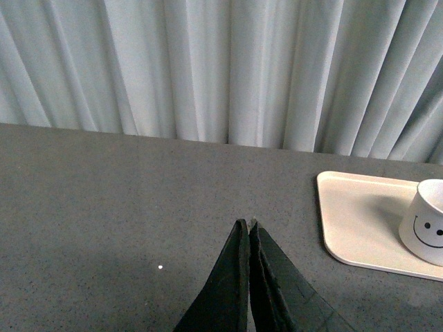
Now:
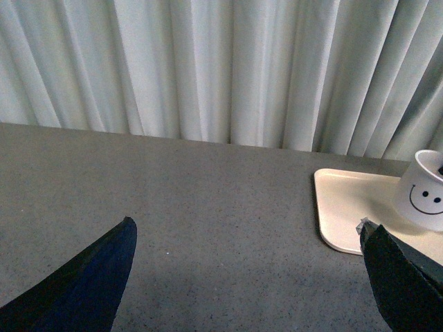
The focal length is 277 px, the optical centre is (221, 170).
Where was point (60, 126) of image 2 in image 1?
[50, 125]
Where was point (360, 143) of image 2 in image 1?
[365, 143]
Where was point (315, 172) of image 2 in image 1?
[318, 175]
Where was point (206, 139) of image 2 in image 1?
[203, 139]
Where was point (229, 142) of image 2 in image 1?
[227, 142]
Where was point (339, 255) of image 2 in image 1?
[345, 268]
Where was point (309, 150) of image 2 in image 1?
[311, 150]
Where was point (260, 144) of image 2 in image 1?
[260, 144]
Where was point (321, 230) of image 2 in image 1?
[325, 240]
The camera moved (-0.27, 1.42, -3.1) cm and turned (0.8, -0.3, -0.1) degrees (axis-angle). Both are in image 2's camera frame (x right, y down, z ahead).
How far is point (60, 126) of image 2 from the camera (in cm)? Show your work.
Same point in image 1: (50, 125)
Lens distortion: small
With the camera's turn undone = (50, 125) rotated by (-0.8, 0.3, 0.1) degrees = (52, 129)
Disparity in x = 52 − 60 = -8 px, too small to triangulate
Estimated depth ≈ 76.1 cm
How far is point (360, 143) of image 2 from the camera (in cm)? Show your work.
Same point in image 1: (365, 143)
Lens distortion: small
With the camera's turn undone = (365, 143) rotated by (-0.8, 0.3, 0.1) degrees = (367, 147)
Disparity in x = 367 − 360 = 7 px, too small to triangulate
Estimated depth ≈ 63.6 cm
